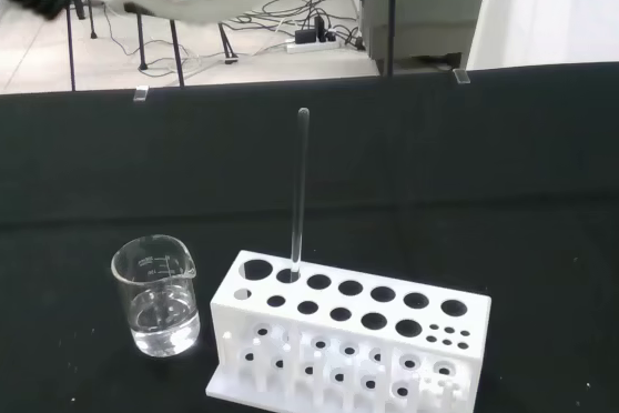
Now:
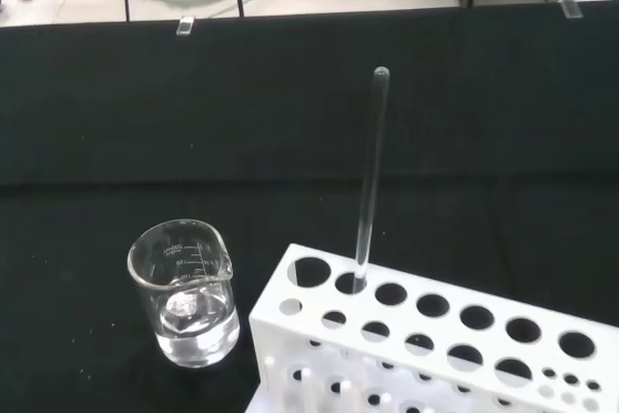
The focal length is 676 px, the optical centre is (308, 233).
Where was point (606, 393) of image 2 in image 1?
[473, 337]
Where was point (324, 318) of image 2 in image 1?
[268, 300]
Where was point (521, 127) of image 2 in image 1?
[422, 166]
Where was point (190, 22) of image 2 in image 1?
[145, 90]
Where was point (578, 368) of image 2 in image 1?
[455, 322]
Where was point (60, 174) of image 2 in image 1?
[39, 215]
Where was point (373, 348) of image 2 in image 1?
[306, 318]
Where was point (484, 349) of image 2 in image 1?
[387, 314]
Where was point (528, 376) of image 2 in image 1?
[419, 330]
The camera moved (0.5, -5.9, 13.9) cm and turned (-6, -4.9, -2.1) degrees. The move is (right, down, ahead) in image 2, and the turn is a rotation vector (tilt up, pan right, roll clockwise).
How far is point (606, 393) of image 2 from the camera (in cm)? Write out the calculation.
In image 1: (473, 337)
Lens distortion: small
Corrected for the turn = (473, 337) rotated by (6, 4.9, 2.1) degrees = (531, 274)
Shift in y = 274 - 393 = -119 px
Pixels from centre = 274 - 233 = 41 px
Depth = (focal length × move down - pixels from centre × move ahead) / shift = (676 × (-5.9) - 41 × 13.9) / (-119) = (-3988.4 - 569.9) / (-119) = -4558.3 / (-119) = 38.3 cm
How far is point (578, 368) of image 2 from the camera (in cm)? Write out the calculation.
In image 1: (455, 322)
Lens distortion: small
Corrected for the turn = (455, 322) rotated by (6, 4.9, 2.1) degrees = (513, 258)
Shift in y = 258 - 368 = -110 px
Pixels from centre = 258 - 233 = 25 px
Depth = (focal length × move down - pixels from centre × move ahead) / shift = (676 × (-5.9) - 25 × 13.9) / (-110) = (-3988.4 - 347.5) / (-110) = -4335.9 / (-110) = 39.4 cm
